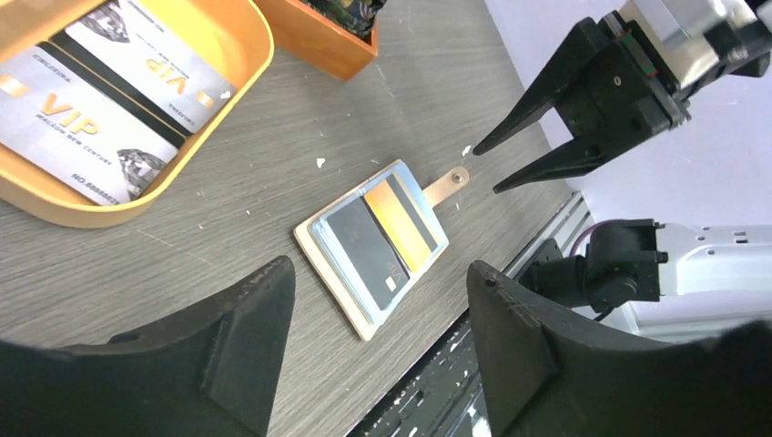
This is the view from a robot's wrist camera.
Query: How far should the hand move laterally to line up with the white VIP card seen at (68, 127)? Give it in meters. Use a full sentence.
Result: For the fingers to line up with the white VIP card seen at (68, 127), the hand should shift 0.165 m to the left.
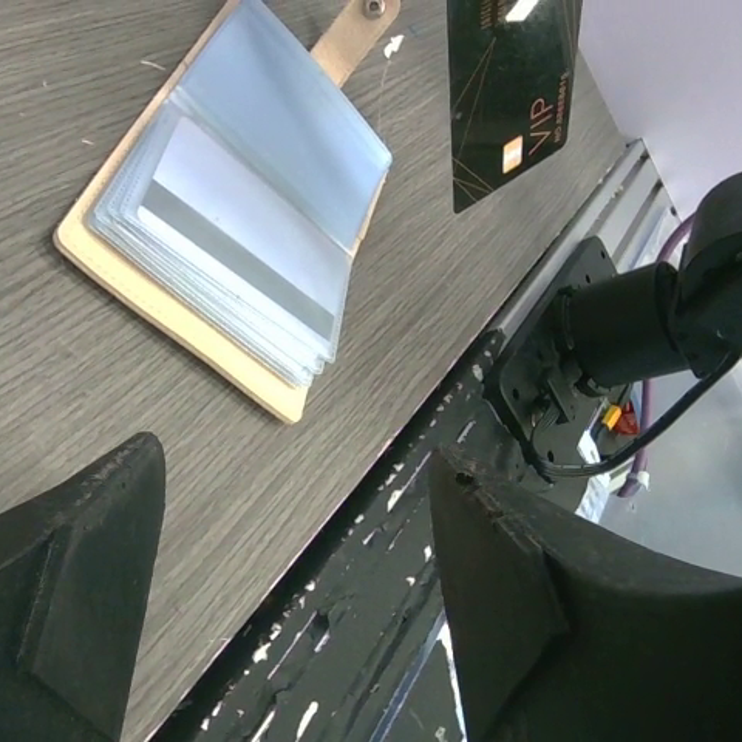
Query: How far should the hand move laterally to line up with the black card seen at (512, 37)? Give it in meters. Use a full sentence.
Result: For the fingers to line up with the black card seen at (512, 37), the hand should shift 0.062 m to the right.
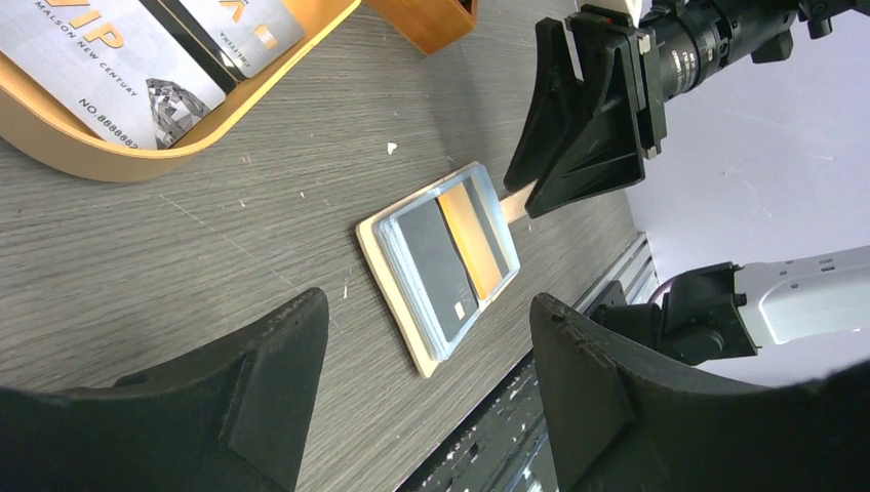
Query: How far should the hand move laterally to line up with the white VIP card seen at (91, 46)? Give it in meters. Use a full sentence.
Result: For the fingers to line up with the white VIP card seen at (91, 46), the hand should shift 0.124 m to the left.
